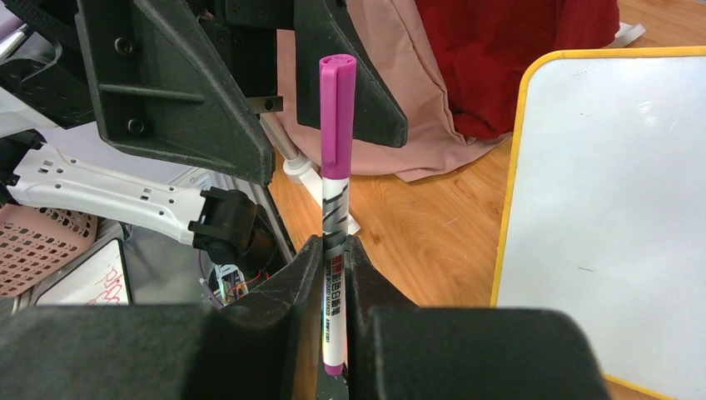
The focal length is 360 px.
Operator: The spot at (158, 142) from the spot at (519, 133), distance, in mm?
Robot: Best guess: 260 mm.
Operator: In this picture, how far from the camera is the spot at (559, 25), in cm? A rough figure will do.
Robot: Around 34 cm.
